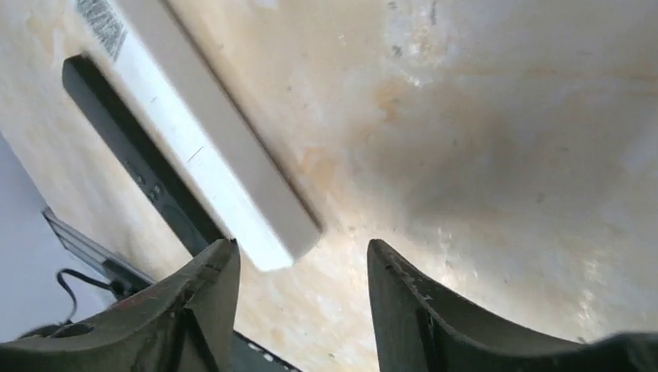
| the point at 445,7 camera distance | 10 cm |
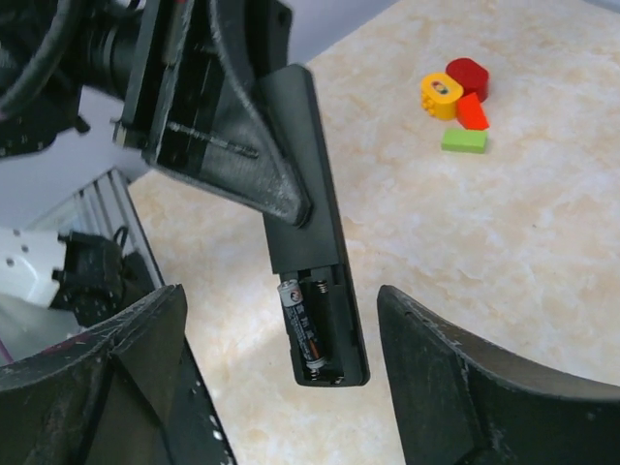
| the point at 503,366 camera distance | 8 cm |
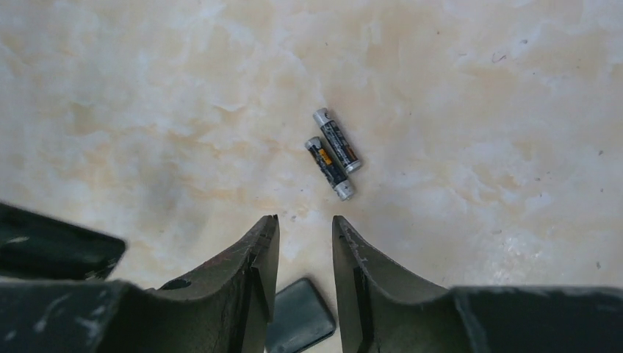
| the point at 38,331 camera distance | 3 cm |
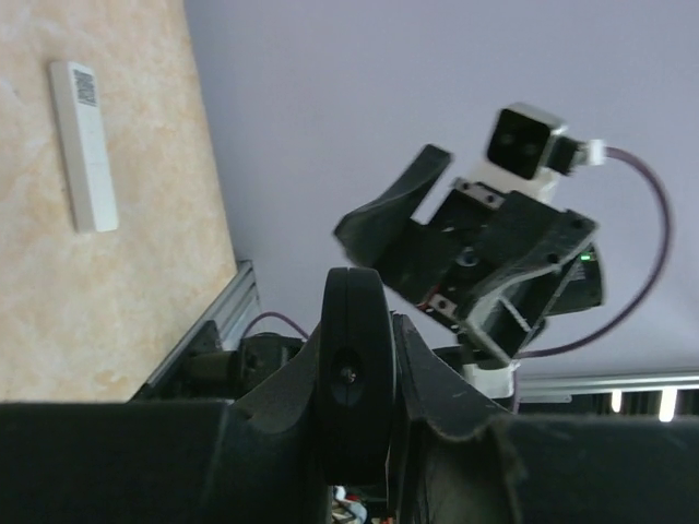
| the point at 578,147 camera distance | 30 cm |
